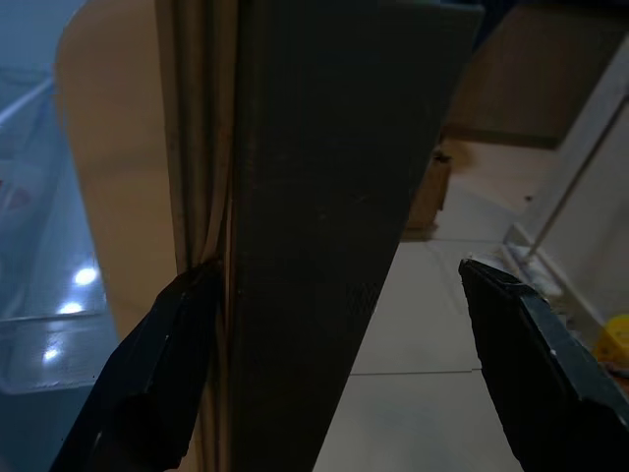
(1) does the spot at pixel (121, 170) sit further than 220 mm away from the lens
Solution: No.
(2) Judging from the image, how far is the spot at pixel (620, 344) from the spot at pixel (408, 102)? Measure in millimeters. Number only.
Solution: 960
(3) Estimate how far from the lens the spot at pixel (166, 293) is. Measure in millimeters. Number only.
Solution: 81
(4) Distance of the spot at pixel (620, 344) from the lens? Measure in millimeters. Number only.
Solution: 782
